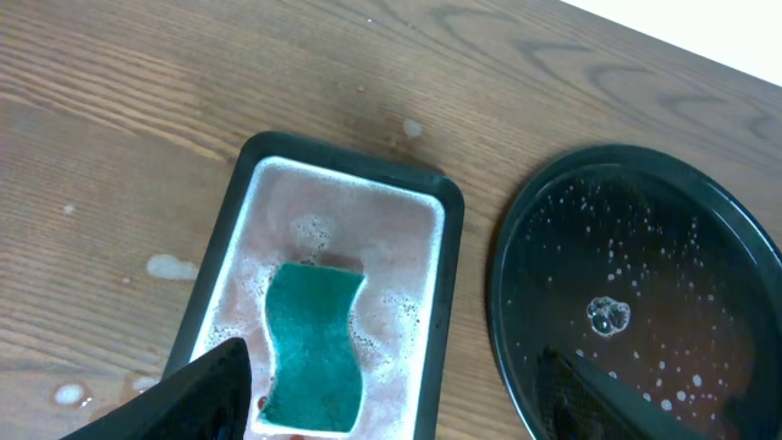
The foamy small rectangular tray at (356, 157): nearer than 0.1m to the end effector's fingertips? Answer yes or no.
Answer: No.
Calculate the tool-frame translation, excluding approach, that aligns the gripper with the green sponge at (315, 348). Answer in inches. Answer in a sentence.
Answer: The in-plane displacement from the gripper axis to the green sponge at (315, 348) amounts to 2.2in left and 5.5in down.
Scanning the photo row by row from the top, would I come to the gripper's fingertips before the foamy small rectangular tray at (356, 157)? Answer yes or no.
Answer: No.
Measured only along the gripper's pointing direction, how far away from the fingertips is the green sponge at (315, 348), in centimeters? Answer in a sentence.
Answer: Moving straight along its axis, the tool tip reaches the level of the green sponge at (315, 348) after 14.7cm.
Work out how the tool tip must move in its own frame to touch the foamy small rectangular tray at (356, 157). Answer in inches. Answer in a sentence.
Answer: The TCP reaches the foamy small rectangular tray at (356, 157) after a tool-frame translation of 1.3in left, 1.2in down and 10.3in forward.
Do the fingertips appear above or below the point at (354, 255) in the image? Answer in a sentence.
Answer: In the image, the fingertips are below the point at (354, 255).
